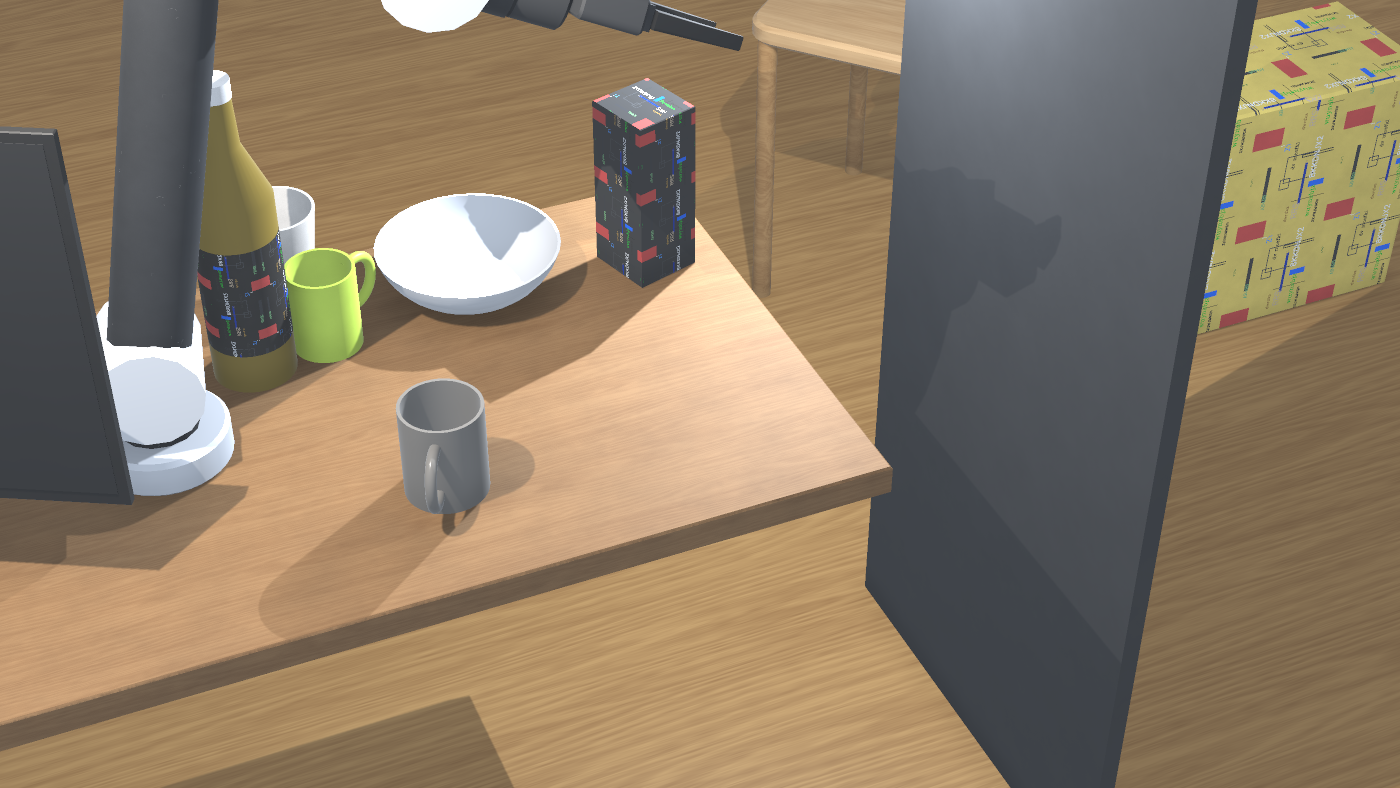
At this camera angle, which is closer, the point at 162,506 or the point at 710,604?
the point at 162,506

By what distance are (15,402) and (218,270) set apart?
0.269m

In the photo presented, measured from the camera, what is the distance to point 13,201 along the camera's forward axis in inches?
59.94

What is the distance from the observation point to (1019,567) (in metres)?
2.312

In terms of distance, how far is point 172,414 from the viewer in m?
1.787

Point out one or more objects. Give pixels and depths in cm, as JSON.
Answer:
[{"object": "bottle", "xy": [242, 261], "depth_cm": 185.4}, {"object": "mug", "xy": [327, 302], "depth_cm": 193.5}]

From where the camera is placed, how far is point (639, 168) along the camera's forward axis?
1.987 m

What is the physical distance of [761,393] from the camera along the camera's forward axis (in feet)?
6.370

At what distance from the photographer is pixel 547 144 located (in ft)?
11.764

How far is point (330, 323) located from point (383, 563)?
28.7cm

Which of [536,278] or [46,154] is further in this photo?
[536,278]

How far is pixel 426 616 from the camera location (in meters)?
1.736

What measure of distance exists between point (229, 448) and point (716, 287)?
1.633 feet

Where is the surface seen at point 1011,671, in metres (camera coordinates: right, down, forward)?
(0.348, 0.310, 2.397)

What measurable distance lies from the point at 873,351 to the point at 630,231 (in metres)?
1.142

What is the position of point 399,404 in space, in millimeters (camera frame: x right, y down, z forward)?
(-250, 9, 1785)

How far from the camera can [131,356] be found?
5.736ft

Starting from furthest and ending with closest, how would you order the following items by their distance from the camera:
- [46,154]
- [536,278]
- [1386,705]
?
1. [1386,705]
2. [536,278]
3. [46,154]
